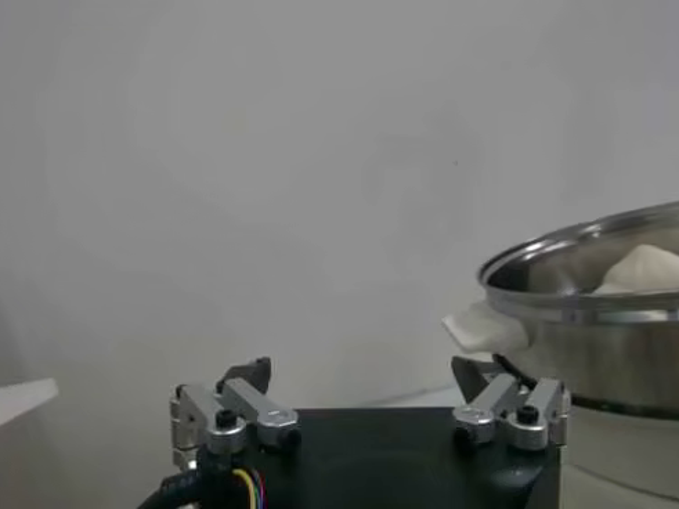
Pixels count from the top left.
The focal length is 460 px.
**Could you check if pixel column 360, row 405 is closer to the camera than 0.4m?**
nope

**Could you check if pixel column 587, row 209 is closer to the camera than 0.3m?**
nope

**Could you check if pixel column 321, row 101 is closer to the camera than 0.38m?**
nope

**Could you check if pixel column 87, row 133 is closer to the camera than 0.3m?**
nope

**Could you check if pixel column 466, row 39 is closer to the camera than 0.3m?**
nope

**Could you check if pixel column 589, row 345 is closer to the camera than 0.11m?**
nope

